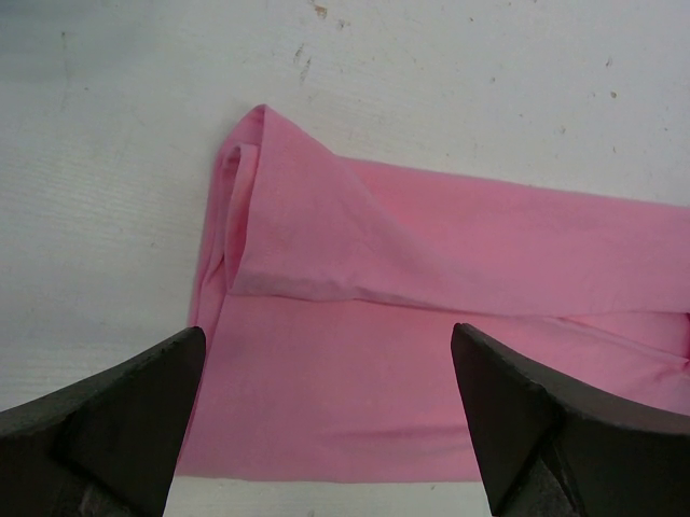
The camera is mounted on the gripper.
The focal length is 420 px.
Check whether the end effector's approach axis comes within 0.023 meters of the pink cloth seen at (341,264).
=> No
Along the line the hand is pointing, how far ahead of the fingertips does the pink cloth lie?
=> About 0.076 meters
